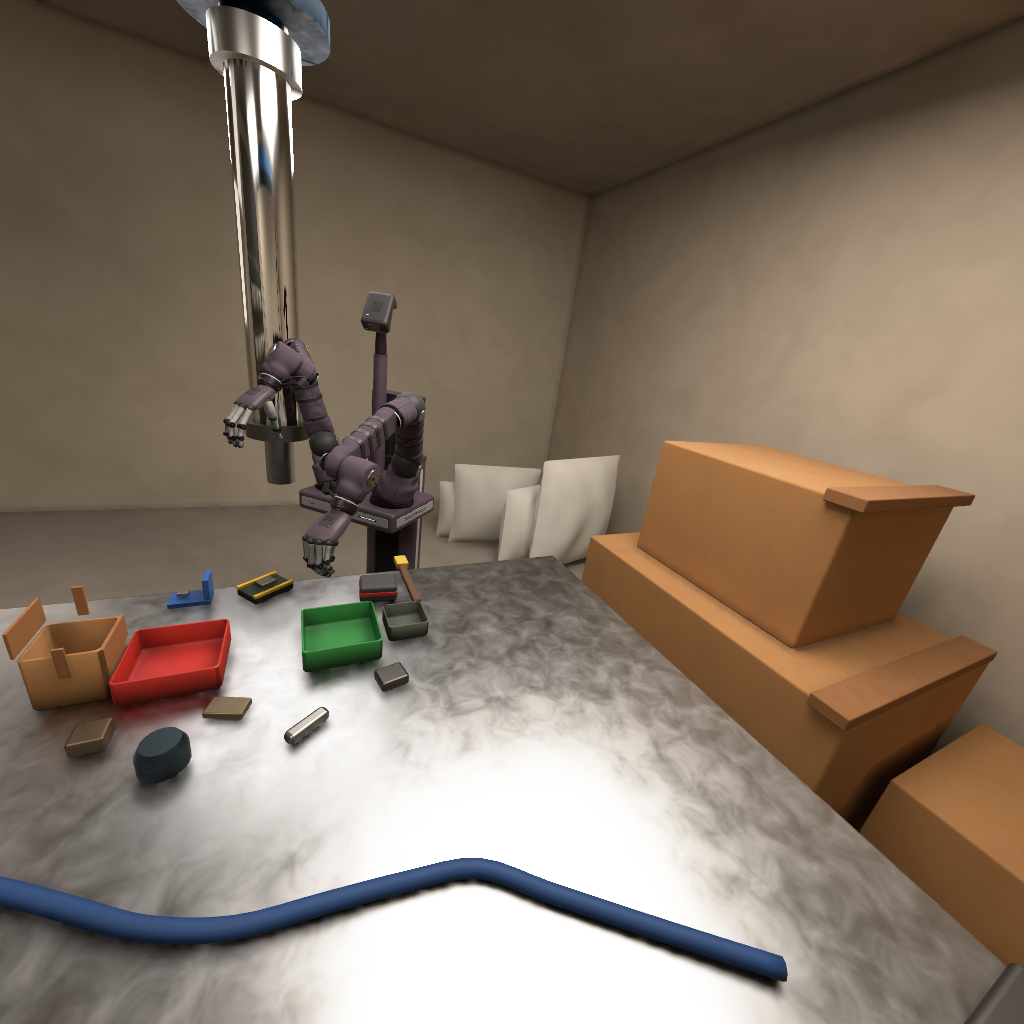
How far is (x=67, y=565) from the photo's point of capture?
8.050 feet

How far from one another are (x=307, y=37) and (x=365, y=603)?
6.002 ft

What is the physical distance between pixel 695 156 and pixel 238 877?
153.90 inches

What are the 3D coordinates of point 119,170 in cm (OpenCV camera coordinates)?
(-235.8, -205.2, 256.4)

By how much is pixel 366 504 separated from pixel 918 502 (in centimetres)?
181.4

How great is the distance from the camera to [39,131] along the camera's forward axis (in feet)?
7.826

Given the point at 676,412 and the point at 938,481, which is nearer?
the point at 938,481

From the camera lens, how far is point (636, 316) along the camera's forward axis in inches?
131.44

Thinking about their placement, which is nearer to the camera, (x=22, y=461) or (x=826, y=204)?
(x=826, y=204)

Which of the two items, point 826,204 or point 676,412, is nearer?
point 826,204

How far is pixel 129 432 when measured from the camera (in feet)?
9.982

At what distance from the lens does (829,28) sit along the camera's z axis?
1.709 meters

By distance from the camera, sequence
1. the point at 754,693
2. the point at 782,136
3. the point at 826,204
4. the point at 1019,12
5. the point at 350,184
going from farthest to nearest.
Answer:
the point at 350,184 > the point at 782,136 > the point at 826,204 > the point at 1019,12 > the point at 754,693

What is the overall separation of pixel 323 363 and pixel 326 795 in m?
3.430

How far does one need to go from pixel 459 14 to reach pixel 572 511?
2529 millimetres

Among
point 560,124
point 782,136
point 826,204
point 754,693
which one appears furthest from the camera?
point 560,124

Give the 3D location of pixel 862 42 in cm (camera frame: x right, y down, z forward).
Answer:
(144.0, -192.9, 175.3)

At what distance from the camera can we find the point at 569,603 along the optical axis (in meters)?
1.191

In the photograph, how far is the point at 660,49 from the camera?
194.8cm

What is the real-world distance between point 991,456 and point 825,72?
186.1 cm

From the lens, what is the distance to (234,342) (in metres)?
3.105

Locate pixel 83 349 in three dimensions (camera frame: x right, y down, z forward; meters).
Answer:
(-2.797, -1.061, 2.785)

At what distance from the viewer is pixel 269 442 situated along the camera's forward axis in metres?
1.761
